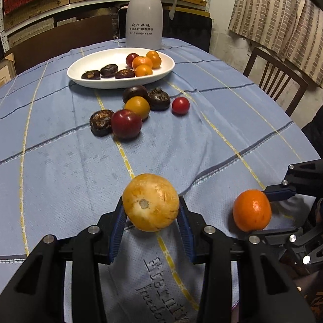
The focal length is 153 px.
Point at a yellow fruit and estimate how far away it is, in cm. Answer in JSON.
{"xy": [150, 203], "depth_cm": 9.8}
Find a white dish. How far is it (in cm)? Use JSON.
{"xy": [93, 81], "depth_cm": 22.7}
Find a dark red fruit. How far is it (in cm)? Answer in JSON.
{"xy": [126, 123], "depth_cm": 17.8}
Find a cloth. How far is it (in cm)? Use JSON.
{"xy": [53, 161], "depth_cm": 18.1}
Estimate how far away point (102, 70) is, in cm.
28.0
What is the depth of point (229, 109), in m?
0.265
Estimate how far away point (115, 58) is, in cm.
36.4
